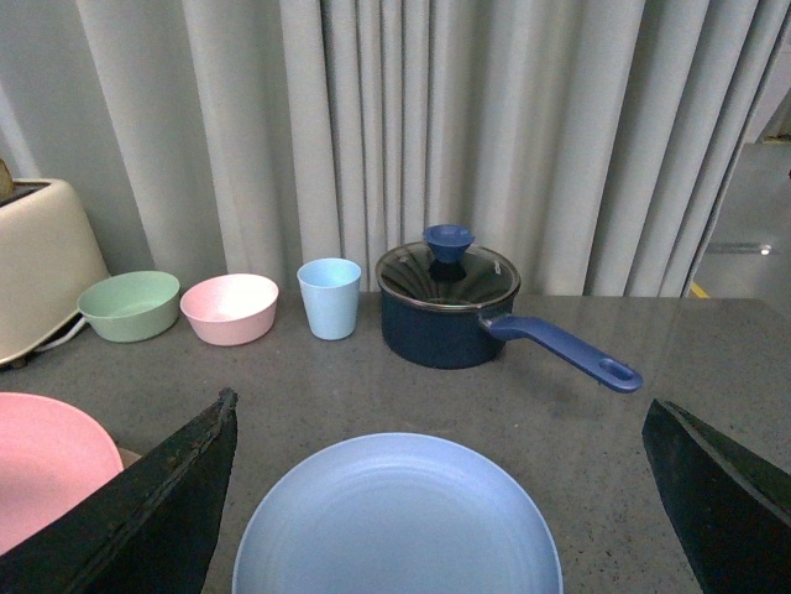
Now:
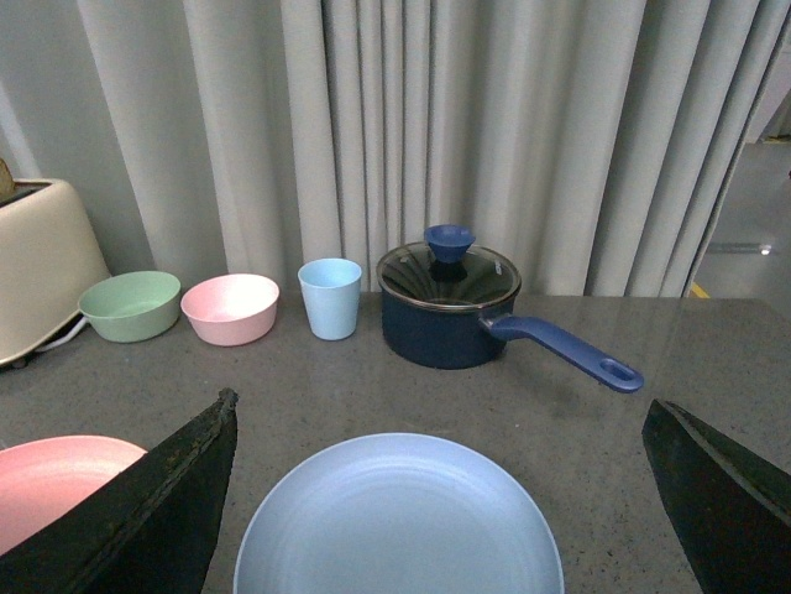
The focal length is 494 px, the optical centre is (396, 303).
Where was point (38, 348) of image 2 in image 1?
[37, 348]
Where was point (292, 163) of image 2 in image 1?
[291, 163]
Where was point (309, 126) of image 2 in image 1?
[308, 126]
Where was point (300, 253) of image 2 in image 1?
[300, 252]
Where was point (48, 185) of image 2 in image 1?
[47, 184]
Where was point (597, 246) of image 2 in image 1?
[596, 246]
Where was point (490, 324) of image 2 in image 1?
[489, 324]
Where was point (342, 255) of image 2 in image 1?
[342, 255]
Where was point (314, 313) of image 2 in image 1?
[313, 313]
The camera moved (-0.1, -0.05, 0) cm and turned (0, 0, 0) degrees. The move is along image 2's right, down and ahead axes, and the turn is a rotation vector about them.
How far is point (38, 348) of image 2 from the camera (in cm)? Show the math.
In image 1: (37, 348)
Lens distortion: small
Corrected for the turn = (37, 348) rotated by (0, 0, 0) degrees = (37, 348)
Disparity in x = 37 − 38 = -1 px, too small to triangulate
Estimated depth ≈ 57.7 cm
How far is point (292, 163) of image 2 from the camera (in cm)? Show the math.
In image 1: (291, 163)
Lens distortion: small
Corrected for the turn = (291, 163) rotated by (0, 0, 0) degrees = (291, 163)
Disparity in x = 291 − 292 = -1 px, too small to triangulate
Estimated depth ≈ 64.6 cm
